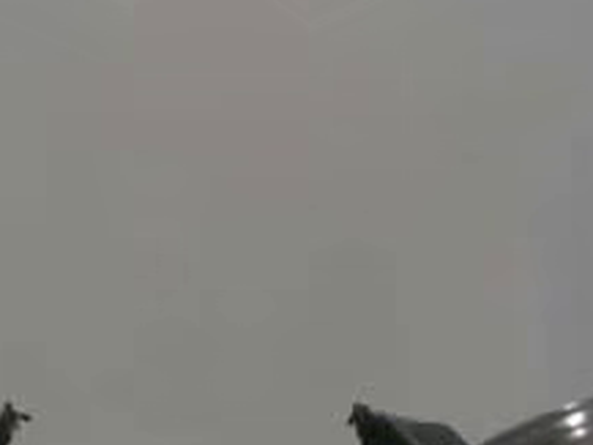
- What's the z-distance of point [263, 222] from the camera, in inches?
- 24.5 in.
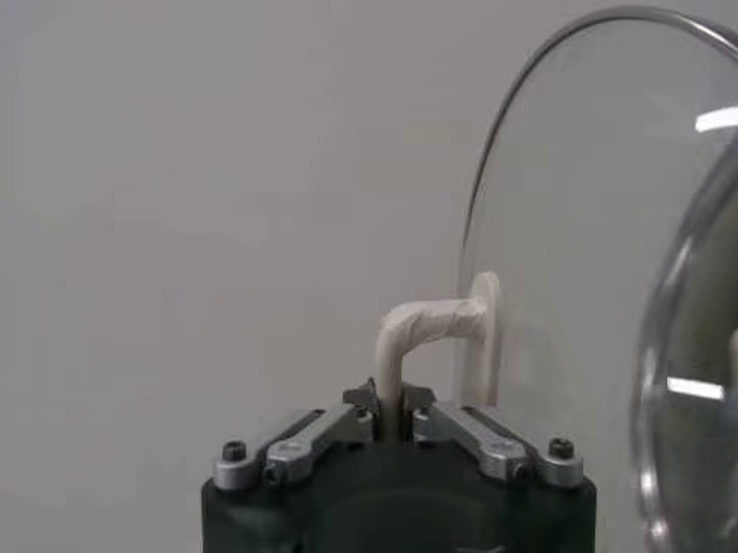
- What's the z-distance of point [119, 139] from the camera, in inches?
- 19.0 in.
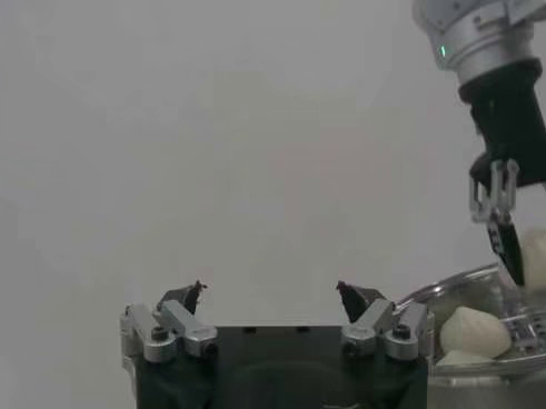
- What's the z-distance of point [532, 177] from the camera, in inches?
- 13.0 in.
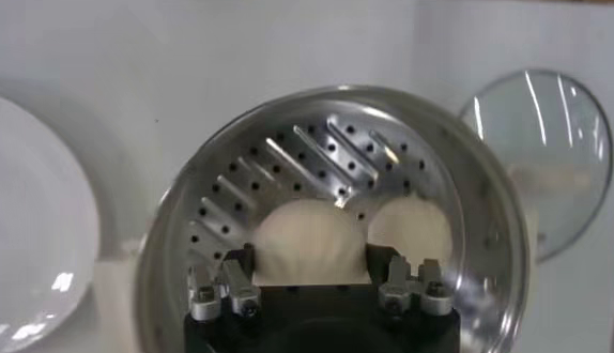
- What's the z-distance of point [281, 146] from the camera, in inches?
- 12.0 in.
